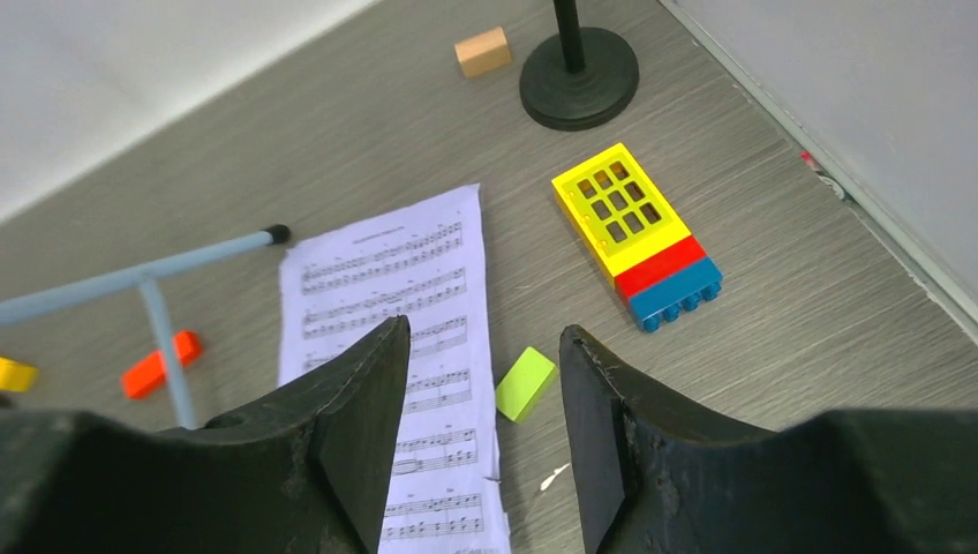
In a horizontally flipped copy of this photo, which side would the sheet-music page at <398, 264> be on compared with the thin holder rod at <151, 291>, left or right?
Left

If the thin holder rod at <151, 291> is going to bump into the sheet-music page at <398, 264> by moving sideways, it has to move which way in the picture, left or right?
Right

